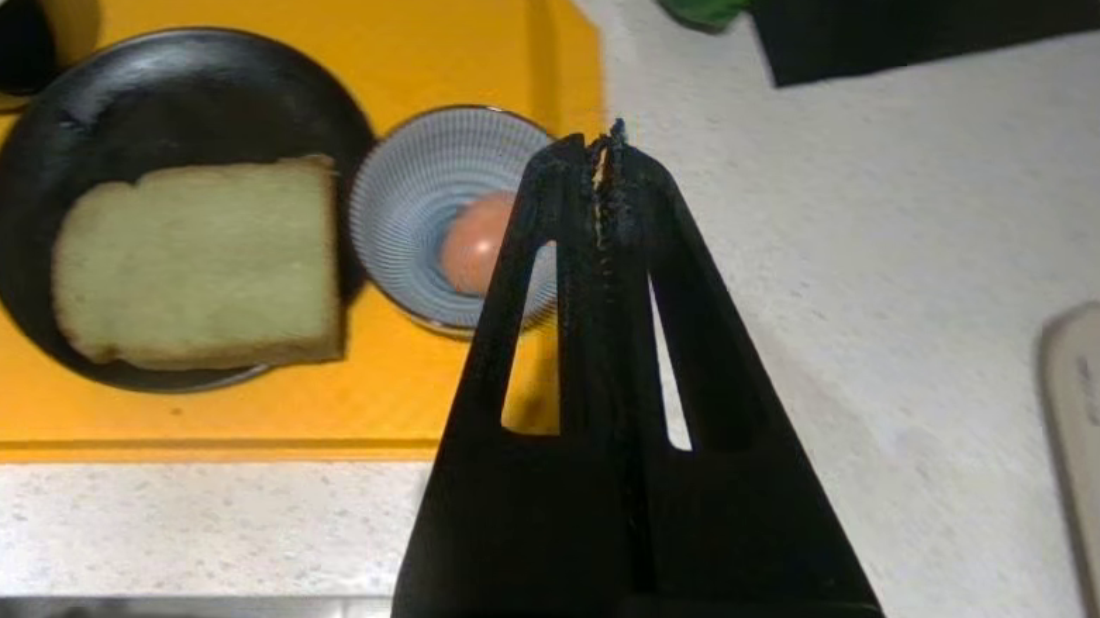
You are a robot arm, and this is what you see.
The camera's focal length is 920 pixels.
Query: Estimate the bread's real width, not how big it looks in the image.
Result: 13.6 cm
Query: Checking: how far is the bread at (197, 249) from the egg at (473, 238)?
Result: 13.5 cm
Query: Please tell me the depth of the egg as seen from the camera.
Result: 44.4 cm
